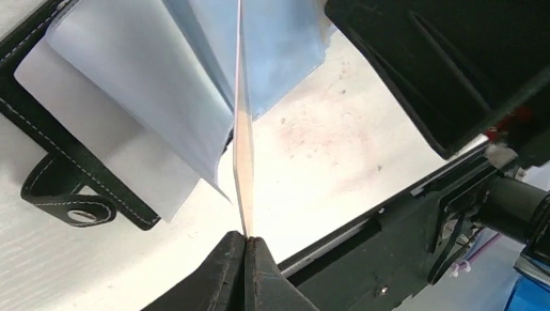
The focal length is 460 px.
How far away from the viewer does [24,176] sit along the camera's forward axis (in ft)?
0.578

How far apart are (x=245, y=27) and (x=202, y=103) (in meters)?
0.038

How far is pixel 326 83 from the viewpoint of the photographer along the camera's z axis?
279 millimetres

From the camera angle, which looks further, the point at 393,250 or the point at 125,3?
the point at 393,250

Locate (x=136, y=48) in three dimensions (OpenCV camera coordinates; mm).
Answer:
(-55, -42, 184)

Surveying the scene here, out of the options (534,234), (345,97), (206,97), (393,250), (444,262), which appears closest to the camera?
(206,97)

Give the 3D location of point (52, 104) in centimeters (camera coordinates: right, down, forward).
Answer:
(-8.3, -1.9, 17.1)

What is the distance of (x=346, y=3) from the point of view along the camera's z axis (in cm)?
18.7

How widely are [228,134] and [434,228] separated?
32.5 cm

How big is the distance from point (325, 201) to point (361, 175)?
0.129 ft

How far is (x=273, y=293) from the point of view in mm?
92

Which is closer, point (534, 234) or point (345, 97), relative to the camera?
point (345, 97)

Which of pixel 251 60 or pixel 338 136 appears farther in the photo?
pixel 338 136

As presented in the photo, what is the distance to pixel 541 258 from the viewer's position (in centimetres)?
45.4

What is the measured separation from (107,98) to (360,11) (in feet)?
0.347

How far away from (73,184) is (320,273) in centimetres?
22.7

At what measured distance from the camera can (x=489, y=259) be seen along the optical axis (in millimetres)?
683

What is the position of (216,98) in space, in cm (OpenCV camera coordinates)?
(-2.7, -2.6, 21.6)

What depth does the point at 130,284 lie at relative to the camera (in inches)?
9.15

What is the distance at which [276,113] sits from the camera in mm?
259

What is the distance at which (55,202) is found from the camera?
0.176 metres

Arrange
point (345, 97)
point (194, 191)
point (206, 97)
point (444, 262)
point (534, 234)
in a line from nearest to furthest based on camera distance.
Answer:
point (206, 97), point (194, 191), point (345, 97), point (534, 234), point (444, 262)

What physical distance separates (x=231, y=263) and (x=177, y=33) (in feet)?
0.380
